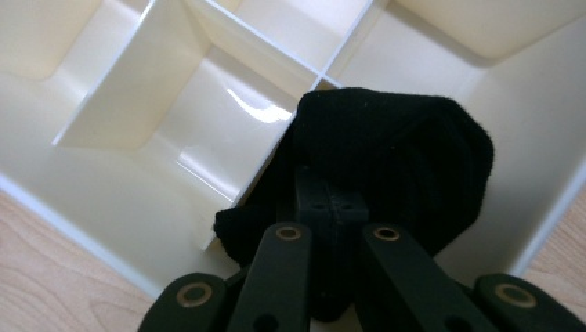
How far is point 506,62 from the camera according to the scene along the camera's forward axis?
12.5 centimetres

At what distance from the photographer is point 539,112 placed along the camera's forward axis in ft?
0.276

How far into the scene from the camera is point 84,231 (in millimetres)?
65

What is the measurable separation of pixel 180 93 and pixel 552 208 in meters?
0.139

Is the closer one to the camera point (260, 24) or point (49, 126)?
point (49, 126)

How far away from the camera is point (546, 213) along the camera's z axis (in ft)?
0.201

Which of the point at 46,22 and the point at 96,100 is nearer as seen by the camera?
the point at 96,100

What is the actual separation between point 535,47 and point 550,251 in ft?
0.296

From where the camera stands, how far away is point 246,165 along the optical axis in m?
0.139

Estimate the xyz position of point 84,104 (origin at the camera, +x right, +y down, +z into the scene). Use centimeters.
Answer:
(-6.5, -1.9, 9.3)

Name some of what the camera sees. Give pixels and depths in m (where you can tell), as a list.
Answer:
- black rolled sock [394,151]
- divider [228,208]
- divided box [104,201]: 0.082 m

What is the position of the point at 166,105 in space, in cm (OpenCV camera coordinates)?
(-5.7, -2.8, 13.6)

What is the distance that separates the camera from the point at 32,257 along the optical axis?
0.144 m

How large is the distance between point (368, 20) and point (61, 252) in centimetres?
17.6

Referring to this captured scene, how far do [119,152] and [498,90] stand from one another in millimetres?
154

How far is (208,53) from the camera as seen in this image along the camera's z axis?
14.0 centimetres

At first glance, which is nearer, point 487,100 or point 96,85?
point 96,85

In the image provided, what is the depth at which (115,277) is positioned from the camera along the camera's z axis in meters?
0.143
